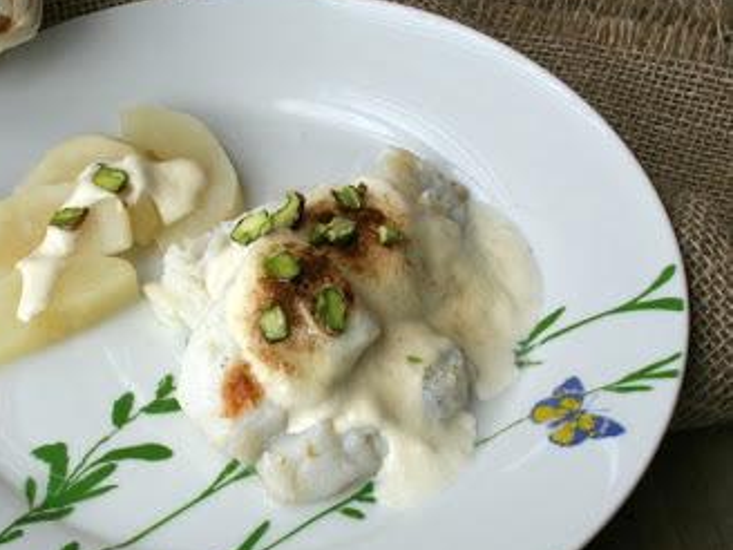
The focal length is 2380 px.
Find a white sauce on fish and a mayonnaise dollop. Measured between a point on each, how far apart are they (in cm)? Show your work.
White sauce on fish: at (381, 349), depth ~ 67.8 cm
Mayonnaise dollop: at (86, 195), depth ~ 72.3 cm
Difference in the image plane ~ 9.9 cm
Depth difference = 72.3 - 67.8 = 4.5 cm
Straight-line distance = sqrt(difference in the image plane**2 + depth difference**2) = sqrt(9.9**2 + 4.5**2) = 10.9 cm
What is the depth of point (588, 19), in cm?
80.5
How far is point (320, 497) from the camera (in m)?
0.672
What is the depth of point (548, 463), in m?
0.667
